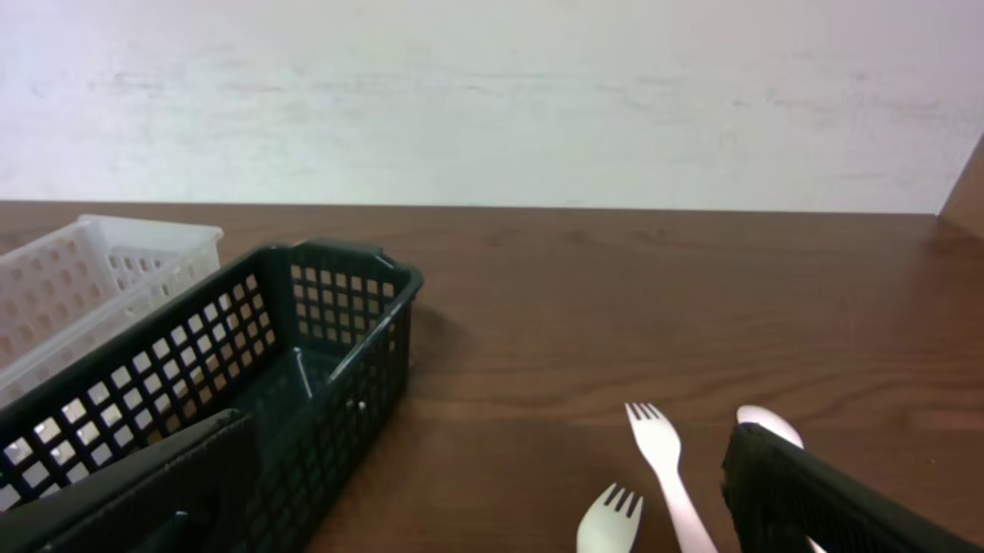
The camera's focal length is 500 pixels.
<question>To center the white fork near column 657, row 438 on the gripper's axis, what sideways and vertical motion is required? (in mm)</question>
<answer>Move the gripper 103 mm right and 148 mm down.</answer>
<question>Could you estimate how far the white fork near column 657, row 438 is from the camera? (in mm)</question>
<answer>306 mm or so.</answer>
